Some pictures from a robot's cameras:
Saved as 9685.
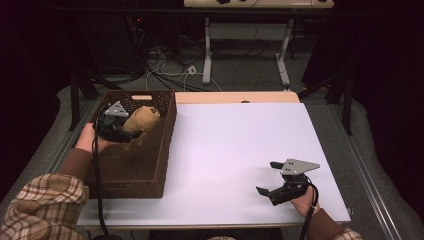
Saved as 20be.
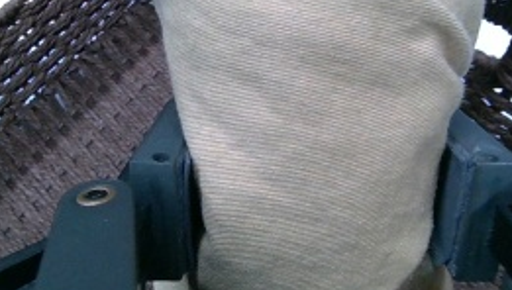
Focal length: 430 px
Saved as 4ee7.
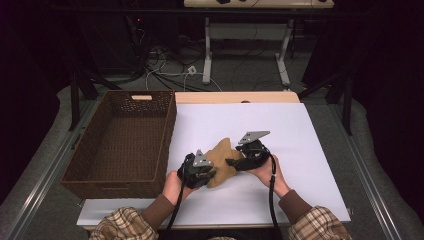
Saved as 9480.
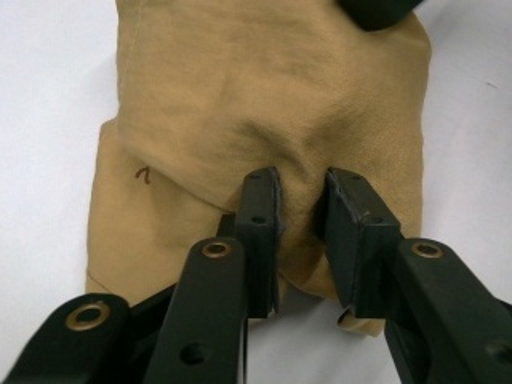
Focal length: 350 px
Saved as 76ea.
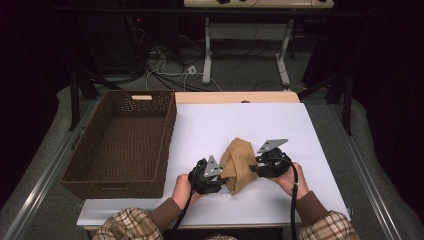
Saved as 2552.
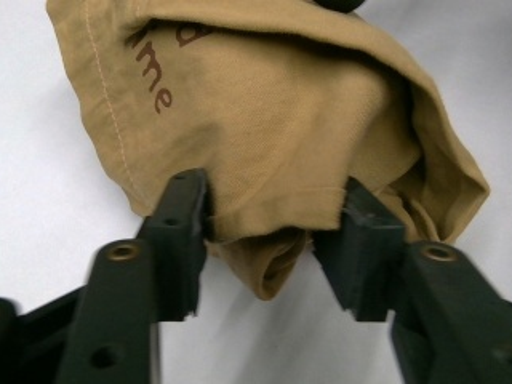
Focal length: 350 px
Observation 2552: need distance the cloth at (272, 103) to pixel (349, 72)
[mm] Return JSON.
{"estimate_mm": 20}

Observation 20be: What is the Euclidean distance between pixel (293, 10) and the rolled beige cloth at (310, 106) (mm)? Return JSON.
{"estimate_mm": 16}

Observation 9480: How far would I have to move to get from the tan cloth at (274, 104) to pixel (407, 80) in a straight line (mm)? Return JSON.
{"estimate_mm": 45}

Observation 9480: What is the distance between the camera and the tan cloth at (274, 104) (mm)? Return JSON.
{"estimate_mm": 92}

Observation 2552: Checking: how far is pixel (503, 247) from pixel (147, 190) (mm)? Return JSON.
{"estimate_mm": 132}

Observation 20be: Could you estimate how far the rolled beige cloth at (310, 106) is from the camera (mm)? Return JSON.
{"estimate_mm": 70}

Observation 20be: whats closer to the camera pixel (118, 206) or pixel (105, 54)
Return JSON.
{"estimate": "pixel (118, 206)"}

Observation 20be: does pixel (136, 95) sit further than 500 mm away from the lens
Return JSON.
{"estimate": false}

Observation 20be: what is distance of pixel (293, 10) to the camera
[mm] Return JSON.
{"estimate_mm": 65}

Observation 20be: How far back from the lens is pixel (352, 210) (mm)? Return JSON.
{"estimate_mm": 75}

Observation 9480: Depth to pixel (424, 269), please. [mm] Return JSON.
{"estimate_mm": 61}

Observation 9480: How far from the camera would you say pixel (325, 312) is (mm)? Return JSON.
{"estimate_mm": 127}

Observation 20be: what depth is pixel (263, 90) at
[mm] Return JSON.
{"estimate_mm": 71}

